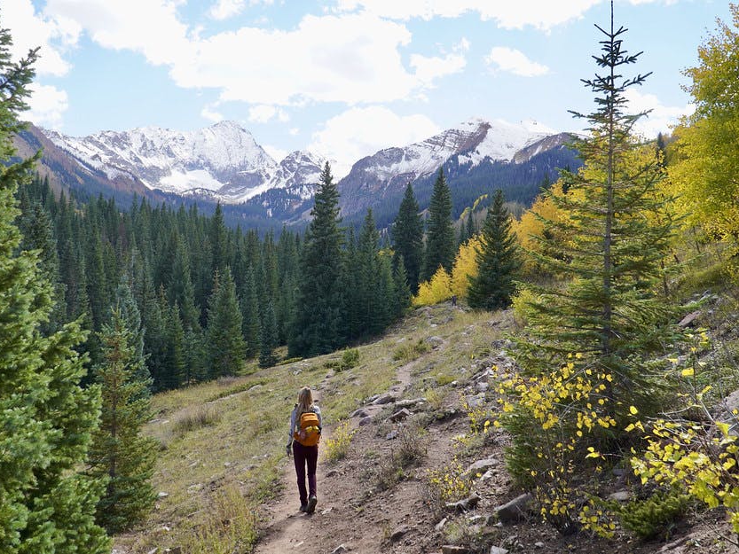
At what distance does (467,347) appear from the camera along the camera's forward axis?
1895cm

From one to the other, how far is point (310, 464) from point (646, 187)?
7700 mm

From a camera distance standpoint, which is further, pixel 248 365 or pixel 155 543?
pixel 248 365

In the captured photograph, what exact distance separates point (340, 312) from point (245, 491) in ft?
105

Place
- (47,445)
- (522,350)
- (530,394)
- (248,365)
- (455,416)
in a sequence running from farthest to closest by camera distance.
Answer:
1. (248,365)
2. (455,416)
3. (522,350)
4. (530,394)
5. (47,445)

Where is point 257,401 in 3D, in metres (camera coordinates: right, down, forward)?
(-5.85, 6.47, 22.77)

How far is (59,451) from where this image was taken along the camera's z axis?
5483mm

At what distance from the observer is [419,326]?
37.9 m

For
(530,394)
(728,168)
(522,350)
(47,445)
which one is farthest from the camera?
(728,168)

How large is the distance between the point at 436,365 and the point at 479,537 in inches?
464

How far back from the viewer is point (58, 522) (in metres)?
5.04

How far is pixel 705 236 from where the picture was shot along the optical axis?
1643 centimetres

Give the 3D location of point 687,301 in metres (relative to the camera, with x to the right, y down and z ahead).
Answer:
(9.57, 0.75, 13.91)

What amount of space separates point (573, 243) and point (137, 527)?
11.5 meters

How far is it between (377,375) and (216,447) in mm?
7265

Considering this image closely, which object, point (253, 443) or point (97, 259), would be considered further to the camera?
point (97, 259)

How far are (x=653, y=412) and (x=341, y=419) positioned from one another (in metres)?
10.0

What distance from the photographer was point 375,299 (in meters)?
44.6

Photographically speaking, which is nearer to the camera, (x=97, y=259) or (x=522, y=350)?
(x=522, y=350)

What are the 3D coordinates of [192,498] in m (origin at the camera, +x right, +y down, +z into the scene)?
(-4.56, 5.71, 11.17)

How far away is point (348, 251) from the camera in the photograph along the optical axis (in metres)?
46.9

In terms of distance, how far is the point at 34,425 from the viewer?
4.31 m

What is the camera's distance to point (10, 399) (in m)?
4.63
